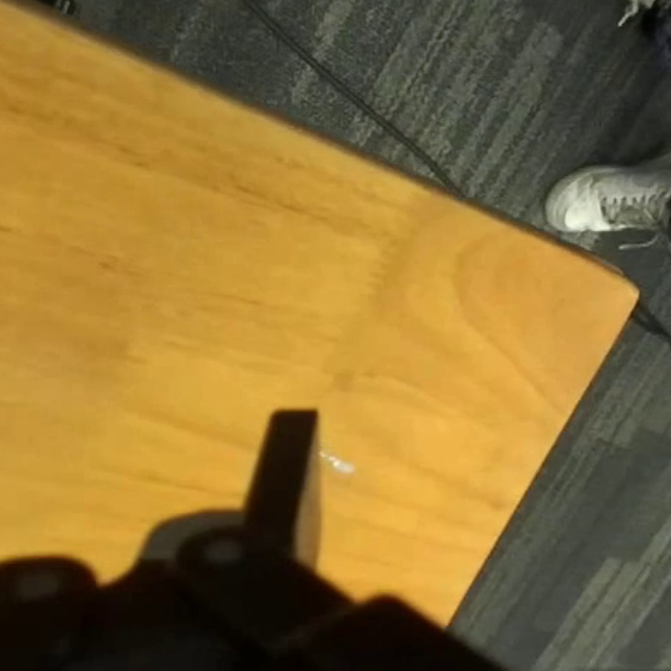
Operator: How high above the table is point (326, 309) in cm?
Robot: 0.0
